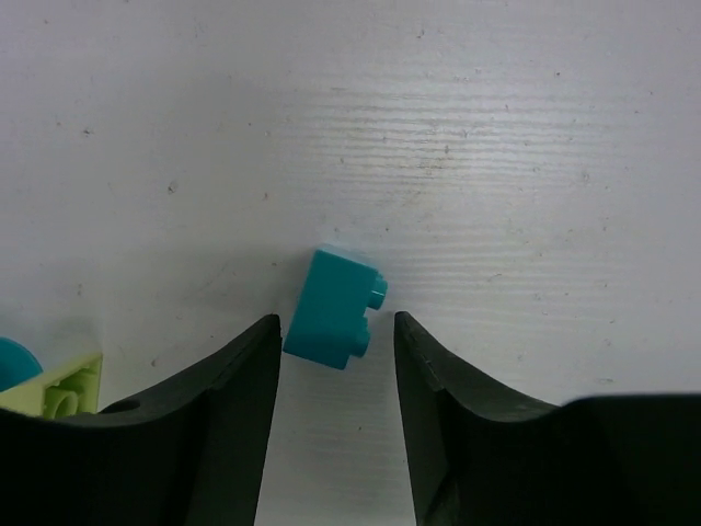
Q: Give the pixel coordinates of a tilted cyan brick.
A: [332, 307]
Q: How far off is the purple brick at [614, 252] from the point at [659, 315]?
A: I don't see any purple brick in this image.
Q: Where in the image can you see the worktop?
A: [526, 132]
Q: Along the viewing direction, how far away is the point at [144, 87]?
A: The camera is 0.146 metres from the point at [144, 87].
